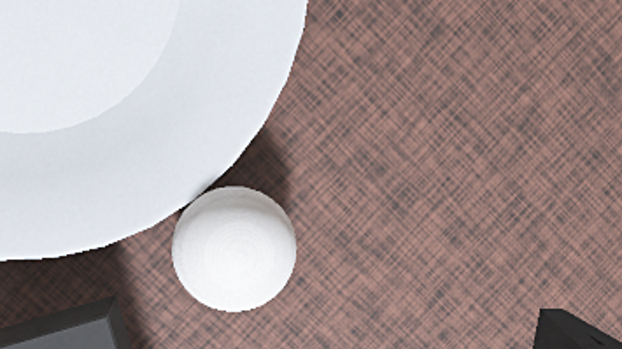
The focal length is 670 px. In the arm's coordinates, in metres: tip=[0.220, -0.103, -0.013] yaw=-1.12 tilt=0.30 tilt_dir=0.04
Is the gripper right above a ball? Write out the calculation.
Ball: at (233, 248)
Spot straight below the gripper: (220, 258)
Gap right in the image ≈ 0.004 m
Gap up in the image ≈ 0.004 m
Image right, in the arm's axes = (cos(yaw), sin(yaw)) = (cos(-1.12), sin(-1.12)) = (0.436, -0.900)
Image up, in the arm's axes = (-sin(yaw), cos(yaw)) = (0.900, 0.436)
Move = gap right · image right + gap up · image up = 0.004 · (0.436, -0.900) + 0.004 · (0.900, 0.436) = (0.005, -0.002) m
Target = tip + move = (0.220, -0.103) + (0.005, -0.002) = (0.225, -0.105) m
Length of the move = √(0.005² + (-0.002)²) = 0.005 m
Lined up (within 0.02 m)? 0.005 < 0.02, so yes
